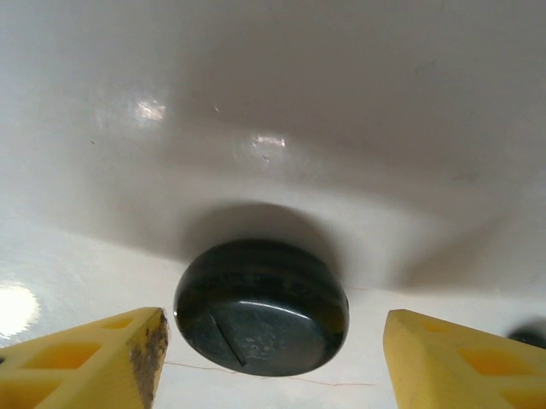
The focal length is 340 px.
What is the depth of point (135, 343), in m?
0.074
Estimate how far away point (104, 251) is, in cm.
10.7
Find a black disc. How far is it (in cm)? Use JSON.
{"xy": [260, 307], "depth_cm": 8.2}
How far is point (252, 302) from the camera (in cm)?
8.1
